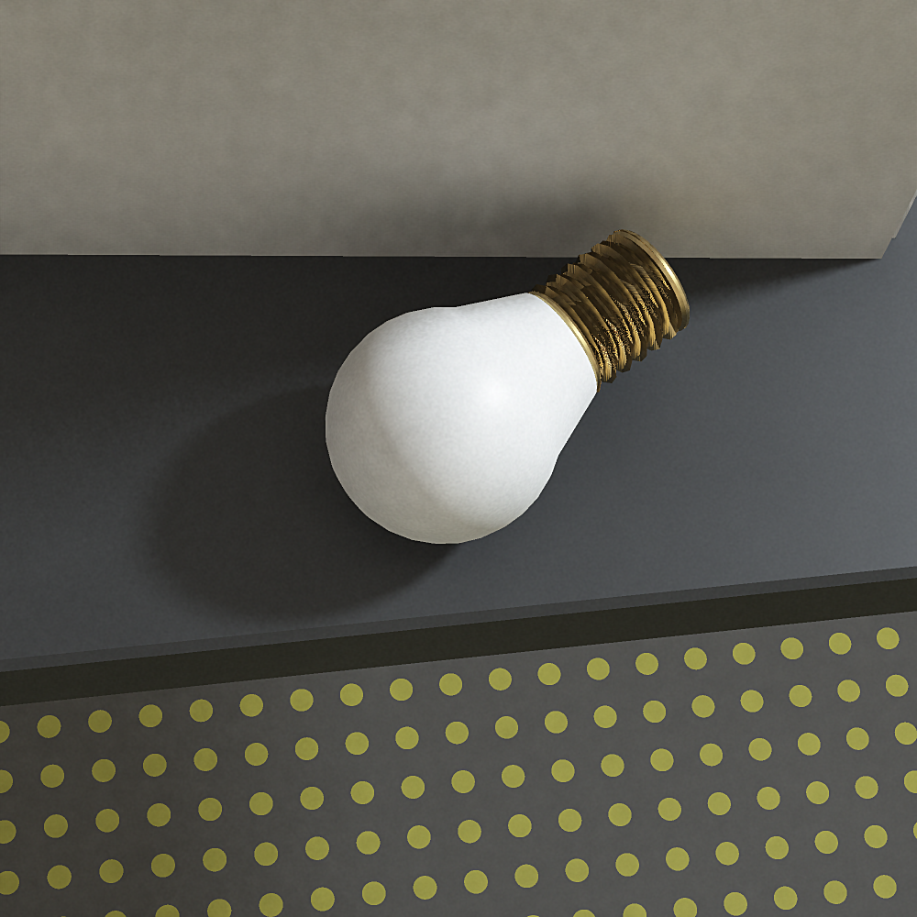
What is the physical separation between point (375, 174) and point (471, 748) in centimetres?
91.7

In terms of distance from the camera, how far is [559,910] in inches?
53.75

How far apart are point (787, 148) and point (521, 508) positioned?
0.091 metres

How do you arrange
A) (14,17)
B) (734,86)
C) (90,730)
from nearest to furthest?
(14,17) → (734,86) → (90,730)

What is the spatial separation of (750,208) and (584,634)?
0.098 m

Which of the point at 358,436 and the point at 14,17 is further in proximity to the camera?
the point at 358,436

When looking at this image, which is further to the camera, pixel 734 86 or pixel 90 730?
pixel 90 730

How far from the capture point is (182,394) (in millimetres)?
528

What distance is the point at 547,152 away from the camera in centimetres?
49.9

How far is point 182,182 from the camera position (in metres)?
0.507

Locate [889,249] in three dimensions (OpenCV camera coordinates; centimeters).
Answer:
(9.6, -4.7, 55.0)

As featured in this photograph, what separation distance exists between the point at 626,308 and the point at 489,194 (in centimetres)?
3.9

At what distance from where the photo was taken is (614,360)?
19.96 inches

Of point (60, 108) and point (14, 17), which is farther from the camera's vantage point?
point (60, 108)

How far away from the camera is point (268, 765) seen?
1.385m

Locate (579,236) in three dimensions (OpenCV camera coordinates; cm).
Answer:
(2.6, -4.8, 53.5)

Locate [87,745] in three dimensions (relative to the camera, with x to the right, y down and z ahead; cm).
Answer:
(-20.8, 16.1, 138.2)

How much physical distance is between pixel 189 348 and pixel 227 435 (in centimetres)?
2.2

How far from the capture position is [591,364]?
502 millimetres

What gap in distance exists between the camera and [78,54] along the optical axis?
0.458 m

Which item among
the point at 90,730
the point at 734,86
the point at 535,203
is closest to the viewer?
the point at 734,86

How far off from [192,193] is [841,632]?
0.974m

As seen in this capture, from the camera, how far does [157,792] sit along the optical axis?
1.375 m
